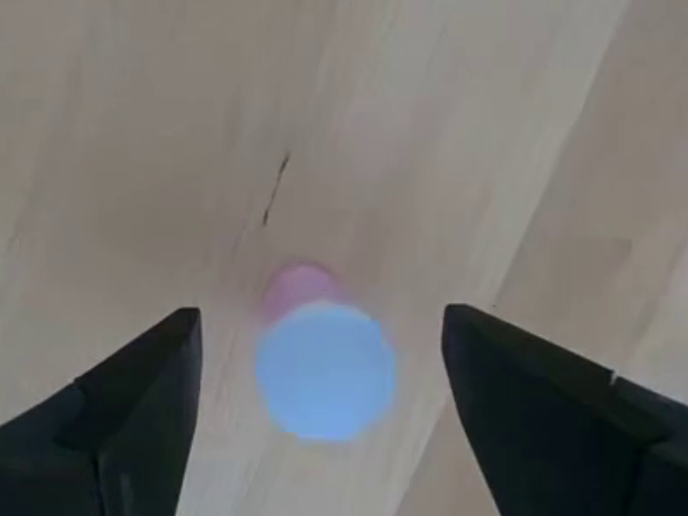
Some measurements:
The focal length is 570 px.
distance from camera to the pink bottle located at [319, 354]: 10.6 cm
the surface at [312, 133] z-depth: 16.1 cm
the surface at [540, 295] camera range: 18.1 cm
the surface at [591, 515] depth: 7.0 cm
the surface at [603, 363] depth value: 18.9 cm
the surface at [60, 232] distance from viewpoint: 15.3 cm
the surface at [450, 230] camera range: 17.3 cm
